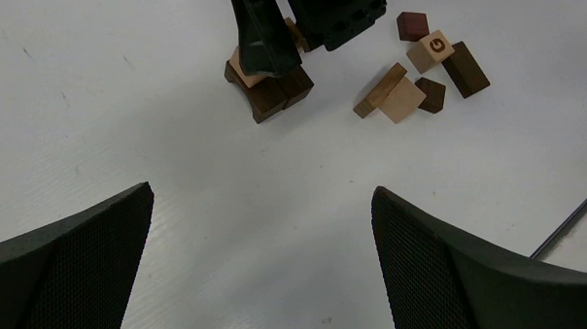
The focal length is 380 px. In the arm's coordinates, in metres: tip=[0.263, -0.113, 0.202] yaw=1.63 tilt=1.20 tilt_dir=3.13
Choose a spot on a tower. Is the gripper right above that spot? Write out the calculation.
Tower: at (272, 90)
Spot straight below the gripper: (228, 233)
Offset right in the image ~ 0.032 m
Offset up in the image ~ 0.125 m
Image right, in the arm's axes = (cos(yaw), sin(yaw)) = (cos(1.63), sin(1.63)) = (-0.059, 0.998)
Image up, in the arm's axes = (-sin(yaw), cos(yaw)) = (-0.998, -0.059)
Move = offset right * image right + offset up * image up = 0.032 * (-0.059, 0.998) + 0.125 * (-0.998, -0.059) = (-0.127, 0.025) m
New position = tip + move = (0.263, -0.113) + (-0.127, 0.025) = (0.136, -0.088) m
Length of the move = sqrt((-0.127)**2 + 0.025**2) = 0.129 m
Lined up (within 0.02 m)? 0.129 >= 0.02, so no
